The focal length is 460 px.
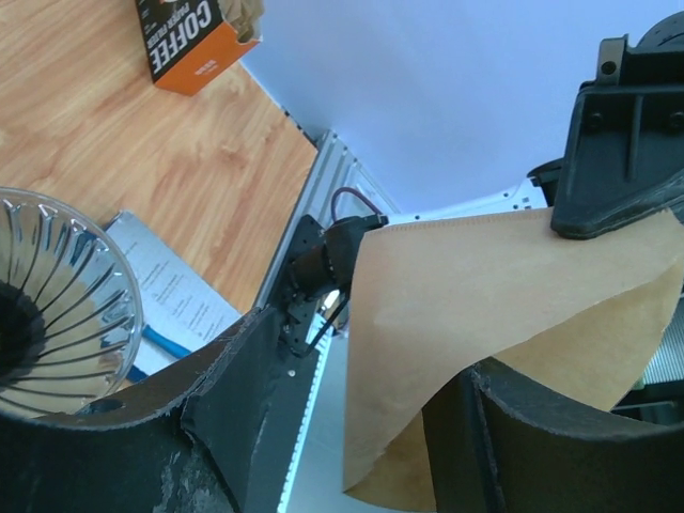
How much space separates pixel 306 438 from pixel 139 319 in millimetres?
372

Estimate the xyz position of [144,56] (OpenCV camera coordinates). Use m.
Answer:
(-0.232, -0.235, 0.543)

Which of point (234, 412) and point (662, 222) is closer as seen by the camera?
point (234, 412)

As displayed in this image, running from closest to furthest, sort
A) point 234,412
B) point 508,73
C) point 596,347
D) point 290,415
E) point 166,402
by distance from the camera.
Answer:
point 166,402, point 234,412, point 596,347, point 290,415, point 508,73

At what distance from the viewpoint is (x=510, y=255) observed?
15.5 centimetres

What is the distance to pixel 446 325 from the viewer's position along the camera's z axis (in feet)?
0.425

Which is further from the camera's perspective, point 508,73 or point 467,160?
point 467,160

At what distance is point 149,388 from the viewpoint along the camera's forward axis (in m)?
0.081

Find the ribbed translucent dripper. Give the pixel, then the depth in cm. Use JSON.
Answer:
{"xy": [1, 298], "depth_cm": 23.6}

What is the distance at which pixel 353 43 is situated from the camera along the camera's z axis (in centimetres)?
70.2

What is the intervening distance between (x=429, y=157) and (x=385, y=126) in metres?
0.098

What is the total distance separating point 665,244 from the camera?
14.9 cm

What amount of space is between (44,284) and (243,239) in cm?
34.2

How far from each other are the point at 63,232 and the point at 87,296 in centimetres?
3.5

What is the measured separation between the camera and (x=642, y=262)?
14.4 centimetres

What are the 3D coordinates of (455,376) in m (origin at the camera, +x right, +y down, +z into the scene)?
(0.023, 0.025, 0.095)

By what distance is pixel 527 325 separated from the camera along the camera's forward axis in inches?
5.10

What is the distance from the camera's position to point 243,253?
0.567 meters
